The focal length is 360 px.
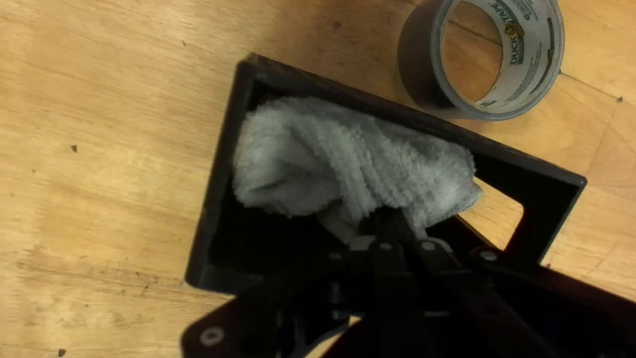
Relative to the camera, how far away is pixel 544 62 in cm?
23.7

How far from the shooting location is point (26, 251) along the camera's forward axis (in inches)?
9.26

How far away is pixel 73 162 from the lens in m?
0.231

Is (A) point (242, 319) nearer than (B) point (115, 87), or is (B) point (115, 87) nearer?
(A) point (242, 319)

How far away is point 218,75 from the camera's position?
238 millimetres

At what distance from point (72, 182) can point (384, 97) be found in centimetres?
21.6

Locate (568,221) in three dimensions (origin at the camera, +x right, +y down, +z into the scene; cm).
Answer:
(21.8, 3.5, 32.0)

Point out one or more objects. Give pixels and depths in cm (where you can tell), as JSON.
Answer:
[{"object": "tape roll", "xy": [526, 58], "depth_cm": 25.3}, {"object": "box", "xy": [218, 171]}, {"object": "towel", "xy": [353, 158], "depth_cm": 15.9}, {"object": "table", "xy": [100, 149], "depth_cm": 23.2}]

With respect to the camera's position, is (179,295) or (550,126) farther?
(550,126)

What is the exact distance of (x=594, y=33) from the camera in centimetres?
28.7

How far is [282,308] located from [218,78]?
0.600 ft

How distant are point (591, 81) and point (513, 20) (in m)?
0.101

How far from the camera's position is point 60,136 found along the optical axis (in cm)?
22.6

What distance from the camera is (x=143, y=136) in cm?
23.6

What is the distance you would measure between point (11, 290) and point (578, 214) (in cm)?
43.8

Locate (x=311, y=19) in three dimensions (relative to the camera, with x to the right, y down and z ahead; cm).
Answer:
(-0.5, -10.8, 24.2)

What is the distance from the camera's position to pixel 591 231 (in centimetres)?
32.8
